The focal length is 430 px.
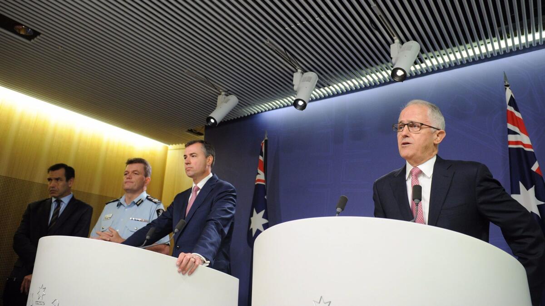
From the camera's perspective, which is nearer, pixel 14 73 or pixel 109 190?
pixel 14 73

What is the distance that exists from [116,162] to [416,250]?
6170mm

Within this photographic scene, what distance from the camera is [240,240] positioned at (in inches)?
209

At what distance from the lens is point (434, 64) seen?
4.23m

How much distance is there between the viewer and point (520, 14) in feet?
11.6

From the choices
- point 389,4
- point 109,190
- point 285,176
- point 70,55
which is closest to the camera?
point 389,4

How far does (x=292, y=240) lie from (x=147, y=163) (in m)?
3.04

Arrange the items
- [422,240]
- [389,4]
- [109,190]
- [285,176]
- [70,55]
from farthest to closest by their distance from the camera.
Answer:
[109,190] → [285,176] → [70,55] → [389,4] → [422,240]

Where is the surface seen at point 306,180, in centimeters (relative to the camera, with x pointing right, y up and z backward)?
(39, -32, -497)

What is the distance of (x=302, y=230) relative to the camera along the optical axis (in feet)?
3.96

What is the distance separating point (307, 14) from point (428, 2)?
0.97 metres

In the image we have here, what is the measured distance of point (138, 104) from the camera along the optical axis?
18.2ft

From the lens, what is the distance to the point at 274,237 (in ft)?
4.25

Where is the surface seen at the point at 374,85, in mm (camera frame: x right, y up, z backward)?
(1134, 757, -4758)

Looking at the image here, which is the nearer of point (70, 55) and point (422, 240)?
point (422, 240)

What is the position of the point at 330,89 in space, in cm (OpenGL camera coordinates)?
(67, 73, -490)

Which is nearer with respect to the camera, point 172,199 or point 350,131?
point 350,131

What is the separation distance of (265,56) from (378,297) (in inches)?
138

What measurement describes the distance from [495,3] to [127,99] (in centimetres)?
414

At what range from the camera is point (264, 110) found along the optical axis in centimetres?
562

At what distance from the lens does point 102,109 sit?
580 cm

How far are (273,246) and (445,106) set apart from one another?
348 cm

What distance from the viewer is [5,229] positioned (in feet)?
17.1
